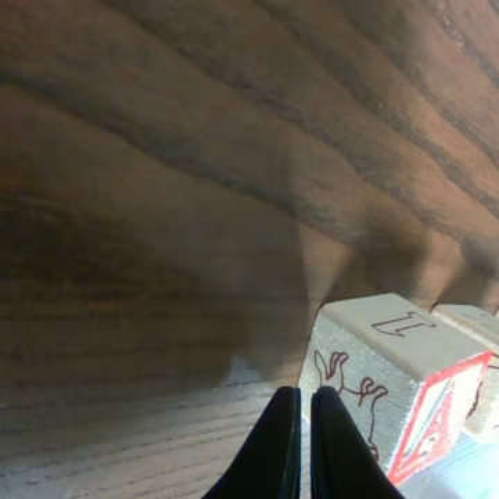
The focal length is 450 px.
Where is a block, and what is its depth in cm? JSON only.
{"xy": [402, 366], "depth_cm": 8.8}
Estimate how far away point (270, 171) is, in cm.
8.1
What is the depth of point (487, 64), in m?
0.11
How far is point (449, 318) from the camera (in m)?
0.14
